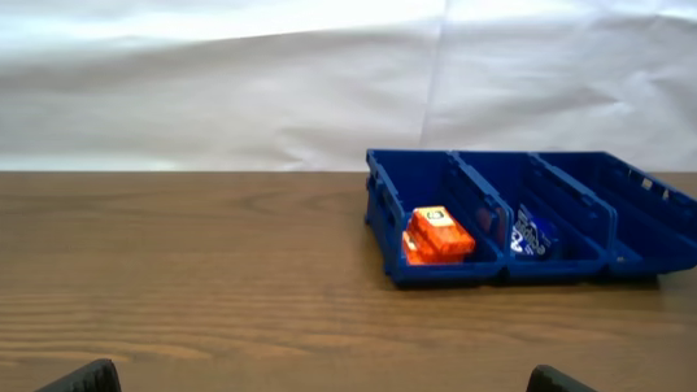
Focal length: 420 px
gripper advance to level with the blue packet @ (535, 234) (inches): 13
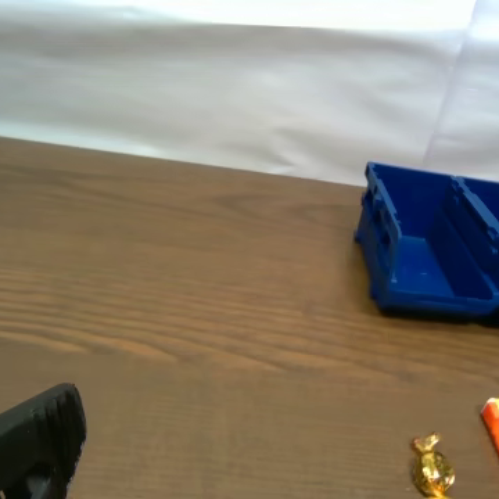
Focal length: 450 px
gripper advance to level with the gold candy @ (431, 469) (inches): 4
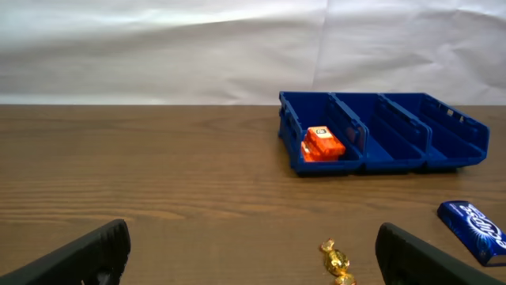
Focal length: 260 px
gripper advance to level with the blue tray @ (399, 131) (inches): 13
